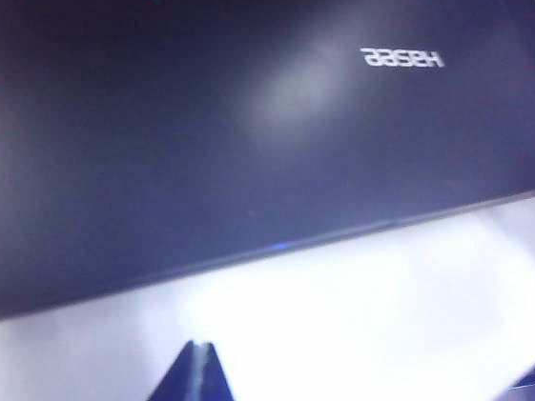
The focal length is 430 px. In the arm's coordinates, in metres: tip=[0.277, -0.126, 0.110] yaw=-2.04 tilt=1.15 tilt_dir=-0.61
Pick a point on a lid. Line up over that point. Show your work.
Lid: at (216, 115)
Spot straight below the gripper: (153, 389)
Error right in the picture ≈ 0.002 m
Error up in the picture ≈ 0.078 m
Picture right, in the arm's axes = (cos(yaw), sin(yaw)) = (cos(-2.04), sin(-2.04)) = (-0.452, -0.892)
Picture up, in the arm's axes = (-sin(yaw), cos(yaw)) = (0.892, -0.452)
Move = error right × picture right + error up × picture up = 0.002 × (-0.452, -0.892) + 0.078 × (0.892, -0.452) = (0.069, -0.037) m
Goal = tip + move = (0.277, -0.126) + (0.069, -0.037) = (0.346, -0.163) m
Distance to move = √(0.069² + (-0.037)²) = 0.078 m
Lined up before the move (within 0.02 m)? 0.078 ≥ 0.02, so no
